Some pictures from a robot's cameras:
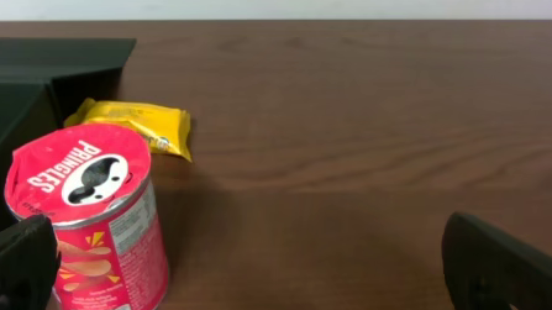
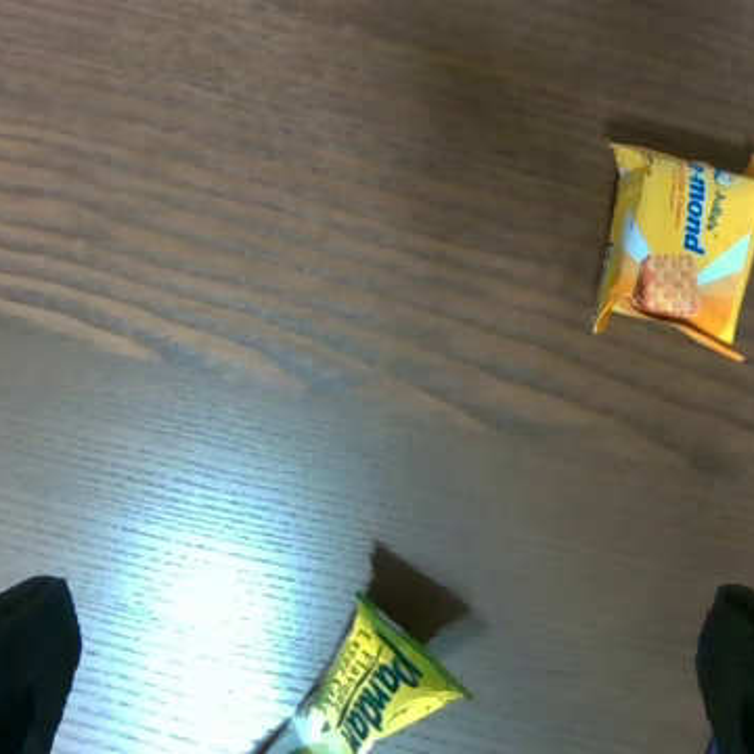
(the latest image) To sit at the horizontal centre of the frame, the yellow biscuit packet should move left.
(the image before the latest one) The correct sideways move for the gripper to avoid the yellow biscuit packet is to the right.
